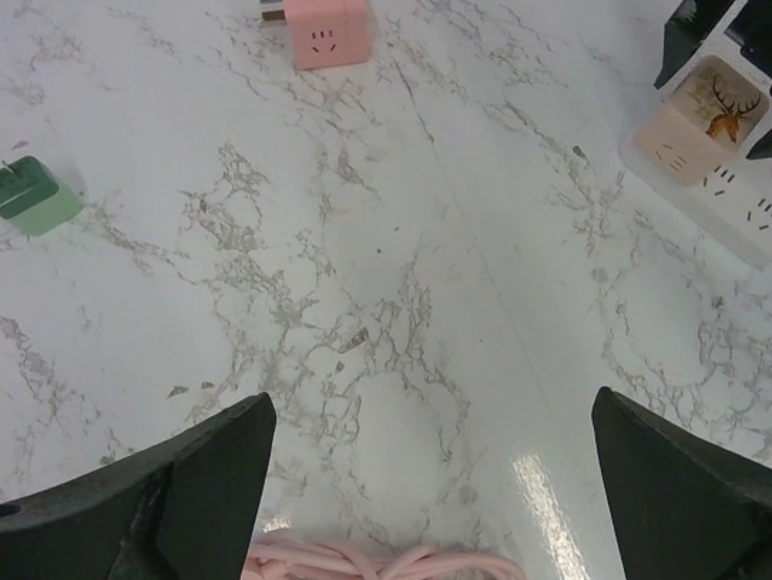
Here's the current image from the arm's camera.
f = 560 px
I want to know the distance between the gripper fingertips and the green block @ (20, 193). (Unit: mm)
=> roughly 368 mm
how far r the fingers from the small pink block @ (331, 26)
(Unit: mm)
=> roughly 372 mm
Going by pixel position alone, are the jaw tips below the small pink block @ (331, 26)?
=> yes
